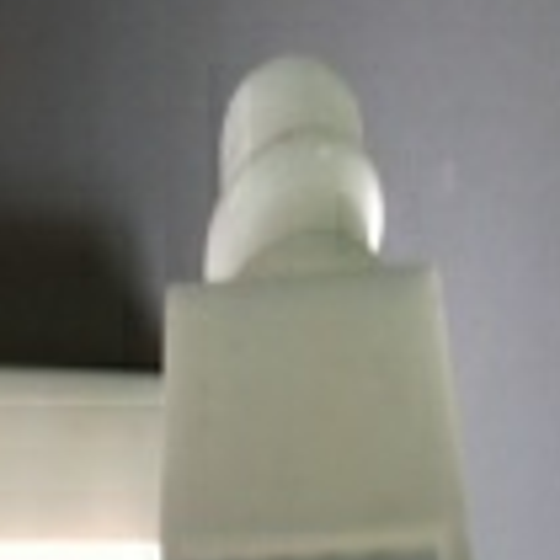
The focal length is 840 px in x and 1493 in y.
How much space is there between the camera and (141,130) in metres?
0.17

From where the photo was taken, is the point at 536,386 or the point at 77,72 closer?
the point at 77,72

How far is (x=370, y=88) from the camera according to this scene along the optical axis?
0.17m

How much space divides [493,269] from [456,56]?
0.112 ft

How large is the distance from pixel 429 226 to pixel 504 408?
3.9cm

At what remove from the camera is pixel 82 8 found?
0.16 metres

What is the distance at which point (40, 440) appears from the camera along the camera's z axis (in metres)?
0.18

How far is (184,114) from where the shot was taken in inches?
6.74

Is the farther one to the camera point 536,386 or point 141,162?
point 536,386

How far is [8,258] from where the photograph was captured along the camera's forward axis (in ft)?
0.58

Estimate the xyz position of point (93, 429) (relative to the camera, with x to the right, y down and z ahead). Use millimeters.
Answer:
(-41, 18, 183)

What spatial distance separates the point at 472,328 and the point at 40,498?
0.10 meters

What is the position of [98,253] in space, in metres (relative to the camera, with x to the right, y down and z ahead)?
(-0.039, -0.003, 0.180)

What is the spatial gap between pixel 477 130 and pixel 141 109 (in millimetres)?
71

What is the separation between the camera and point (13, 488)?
173 millimetres

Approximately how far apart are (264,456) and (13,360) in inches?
4.79

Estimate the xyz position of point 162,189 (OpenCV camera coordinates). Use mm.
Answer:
(-25, -11, 177)

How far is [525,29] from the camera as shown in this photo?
0.17 m

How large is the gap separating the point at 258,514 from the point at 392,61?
0.344 feet

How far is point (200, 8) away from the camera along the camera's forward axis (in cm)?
16.4
